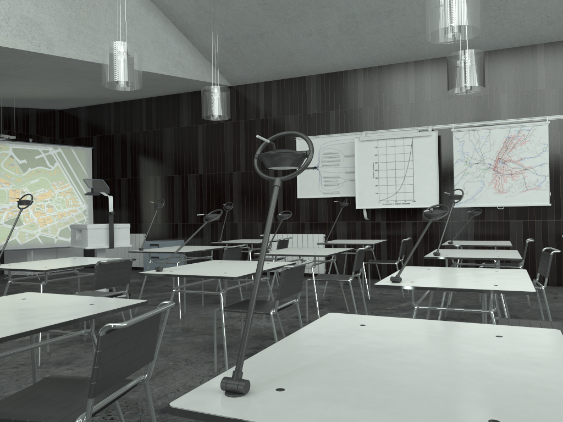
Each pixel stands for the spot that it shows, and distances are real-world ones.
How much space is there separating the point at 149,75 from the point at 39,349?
440 cm

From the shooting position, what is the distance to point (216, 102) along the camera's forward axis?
6008 mm

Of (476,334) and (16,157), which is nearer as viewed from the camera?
(476,334)

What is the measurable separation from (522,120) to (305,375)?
663 cm

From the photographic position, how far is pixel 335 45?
7.08 meters

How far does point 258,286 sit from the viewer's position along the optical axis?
39.7 inches

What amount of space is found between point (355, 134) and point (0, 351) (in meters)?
5.50

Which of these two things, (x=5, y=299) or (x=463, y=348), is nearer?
(x=463, y=348)

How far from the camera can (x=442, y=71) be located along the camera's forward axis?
23.2ft

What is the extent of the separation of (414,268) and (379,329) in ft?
5.52

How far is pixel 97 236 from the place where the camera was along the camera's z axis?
5.60m

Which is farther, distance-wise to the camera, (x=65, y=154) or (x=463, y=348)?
(x=65, y=154)

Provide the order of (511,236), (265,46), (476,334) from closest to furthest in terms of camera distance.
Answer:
(476,334) → (511,236) → (265,46)

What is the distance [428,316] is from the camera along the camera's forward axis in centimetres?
303

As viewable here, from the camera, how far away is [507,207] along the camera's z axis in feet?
21.9

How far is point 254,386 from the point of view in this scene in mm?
979

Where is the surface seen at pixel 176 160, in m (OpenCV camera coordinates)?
(-1.92, -0.93, 8.88)

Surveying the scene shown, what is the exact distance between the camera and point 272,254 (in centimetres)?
433

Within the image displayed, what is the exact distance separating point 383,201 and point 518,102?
2255 mm

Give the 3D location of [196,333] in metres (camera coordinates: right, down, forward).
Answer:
(-0.72, 1.04, 4.15)

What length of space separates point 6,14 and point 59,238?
181 inches

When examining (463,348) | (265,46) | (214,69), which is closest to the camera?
(463,348)

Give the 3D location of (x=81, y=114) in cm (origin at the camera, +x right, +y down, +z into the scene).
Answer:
(-405, -196, 984)
